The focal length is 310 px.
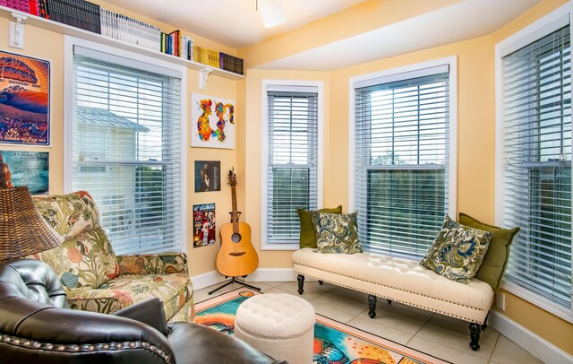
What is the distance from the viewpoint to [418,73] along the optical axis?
3117 millimetres

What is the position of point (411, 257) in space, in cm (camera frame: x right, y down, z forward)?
(127, 77, 319)

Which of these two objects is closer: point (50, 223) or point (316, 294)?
point (50, 223)

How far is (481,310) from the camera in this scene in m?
2.27

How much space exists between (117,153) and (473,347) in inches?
131

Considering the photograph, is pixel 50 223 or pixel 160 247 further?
pixel 160 247

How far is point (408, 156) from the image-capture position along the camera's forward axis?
3242 mm

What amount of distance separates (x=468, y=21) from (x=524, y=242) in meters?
1.78

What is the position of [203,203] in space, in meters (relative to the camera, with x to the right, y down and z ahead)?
(-0.94, 0.24, 3.56)

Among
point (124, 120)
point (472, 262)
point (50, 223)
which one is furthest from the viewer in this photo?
point (124, 120)

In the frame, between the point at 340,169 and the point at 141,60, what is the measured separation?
7.72 feet

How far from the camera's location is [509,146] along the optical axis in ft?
8.54

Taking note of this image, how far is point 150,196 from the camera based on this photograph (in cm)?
314

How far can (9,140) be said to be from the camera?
2.23m

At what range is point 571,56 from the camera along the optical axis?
2006 millimetres

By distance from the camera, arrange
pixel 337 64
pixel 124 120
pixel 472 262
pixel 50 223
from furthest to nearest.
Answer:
1. pixel 337 64
2. pixel 124 120
3. pixel 472 262
4. pixel 50 223

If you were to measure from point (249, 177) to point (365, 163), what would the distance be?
137 centimetres

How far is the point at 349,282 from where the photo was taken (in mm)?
2953

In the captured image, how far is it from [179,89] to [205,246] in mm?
1740

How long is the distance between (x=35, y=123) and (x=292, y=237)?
106 inches

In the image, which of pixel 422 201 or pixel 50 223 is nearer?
pixel 50 223

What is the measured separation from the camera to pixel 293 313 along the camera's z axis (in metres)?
1.96

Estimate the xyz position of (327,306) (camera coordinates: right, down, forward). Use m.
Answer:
(0.40, 1.22, 3.10)
